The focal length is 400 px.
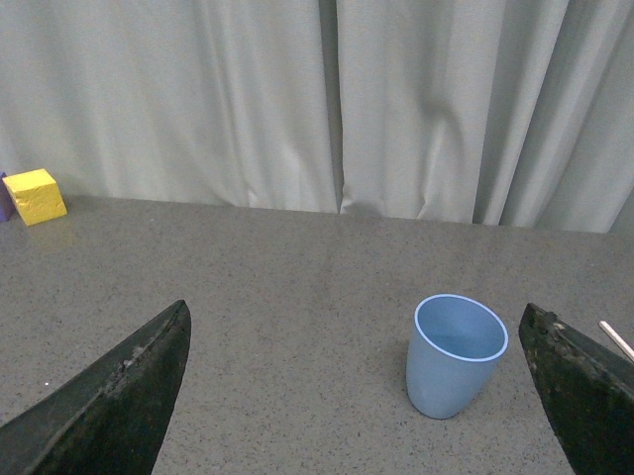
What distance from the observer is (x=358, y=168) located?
2.091 ft

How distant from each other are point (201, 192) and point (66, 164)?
22.6cm

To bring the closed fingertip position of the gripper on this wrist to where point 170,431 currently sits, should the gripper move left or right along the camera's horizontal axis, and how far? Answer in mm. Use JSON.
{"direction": "left", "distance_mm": 131}

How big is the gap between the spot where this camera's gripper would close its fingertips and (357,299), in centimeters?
41.6

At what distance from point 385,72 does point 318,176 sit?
0.622ft

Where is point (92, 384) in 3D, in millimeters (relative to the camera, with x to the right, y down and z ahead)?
(-39, 24, 68)

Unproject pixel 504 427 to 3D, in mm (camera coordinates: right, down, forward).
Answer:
(176, 173, 367)

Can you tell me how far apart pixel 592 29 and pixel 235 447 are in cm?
68.0

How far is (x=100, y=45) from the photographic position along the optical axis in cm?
55.2

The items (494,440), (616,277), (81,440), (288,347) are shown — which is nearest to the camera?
(81,440)

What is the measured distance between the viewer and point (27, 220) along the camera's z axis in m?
0.60

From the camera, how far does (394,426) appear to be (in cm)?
36.5

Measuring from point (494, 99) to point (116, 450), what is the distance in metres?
0.68

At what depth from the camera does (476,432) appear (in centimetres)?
36.3

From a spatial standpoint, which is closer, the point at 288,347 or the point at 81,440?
the point at 81,440

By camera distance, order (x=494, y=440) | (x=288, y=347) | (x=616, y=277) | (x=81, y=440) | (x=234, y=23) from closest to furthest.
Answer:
1. (x=81, y=440)
2. (x=494, y=440)
3. (x=288, y=347)
4. (x=234, y=23)
5. (x=616, y=277)

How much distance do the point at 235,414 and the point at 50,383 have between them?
0.604 feet

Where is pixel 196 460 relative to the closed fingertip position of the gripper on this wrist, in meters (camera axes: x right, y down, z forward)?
(-0.111, 0.165, 0.228)

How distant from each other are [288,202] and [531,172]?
415 mm

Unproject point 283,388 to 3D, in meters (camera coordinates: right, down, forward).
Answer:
(-0.032, 0.144, 0.390)

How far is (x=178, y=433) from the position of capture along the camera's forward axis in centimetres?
34.6

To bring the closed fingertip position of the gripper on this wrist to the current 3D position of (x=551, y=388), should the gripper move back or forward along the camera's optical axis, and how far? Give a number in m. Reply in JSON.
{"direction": "back", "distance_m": 0.018}

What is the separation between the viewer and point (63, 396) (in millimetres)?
65

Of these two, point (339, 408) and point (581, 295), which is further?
point (581, 295)

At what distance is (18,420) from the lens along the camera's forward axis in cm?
6.1

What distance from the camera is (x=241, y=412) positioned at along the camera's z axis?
0.37m

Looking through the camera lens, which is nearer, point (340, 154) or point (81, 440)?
point (81, 440)
